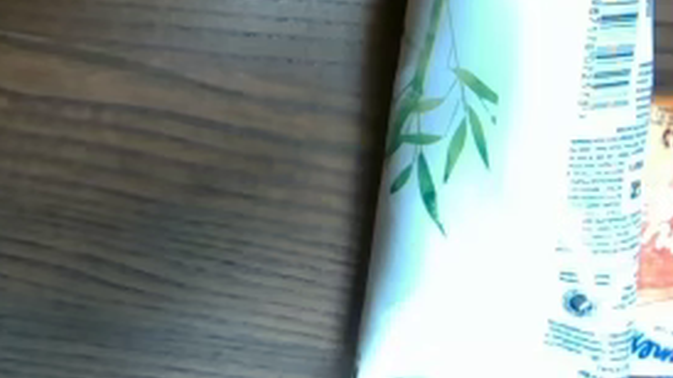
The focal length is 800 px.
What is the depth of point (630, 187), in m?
0.179
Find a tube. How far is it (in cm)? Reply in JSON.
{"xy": [514, 175], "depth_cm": 17.5}
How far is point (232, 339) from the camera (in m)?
0.223
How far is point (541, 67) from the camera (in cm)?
16.9
